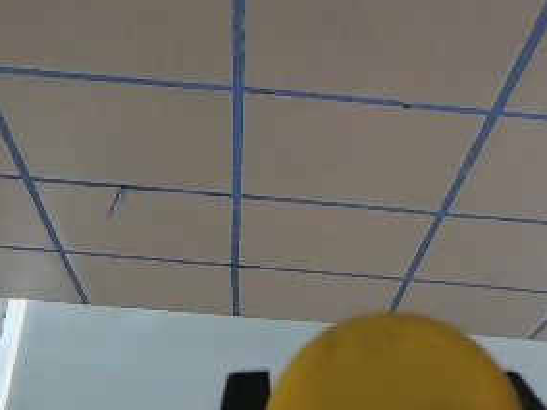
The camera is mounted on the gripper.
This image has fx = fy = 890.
1. What's the distance to the surface at (405,85) from the camera position? Reply in plain English.
30.9 inches from the camera.
2. What's the distance to the surface at (289,312) from the camera position? Reply in plain English.
57.0 inches from the camera.
3. What's the distance to the surface at (364,199) from the camera position? Reply in plain English.
40.1 inches from the camera.
4. What's the distance to the surface at (168,33) from the camera position? Reply in plain English.
29.0 inches from the camera.
5. What's the distance to the surface at (438,126) from the camera position? Reply in plain English.
33.5 inches from the camera.
6. What's the distance to the surface at (270,137) from the camera position? Reply in plain English.
35.3 inches from the camera.
7. Please estimate how far the surface at (47,291) lies from the surface at (364,199). Reply in plain English.
About 24.5 inches.
8. Could you check if the surface at (47,291) is closer to the camera than 30 inches? (Y/N)
N
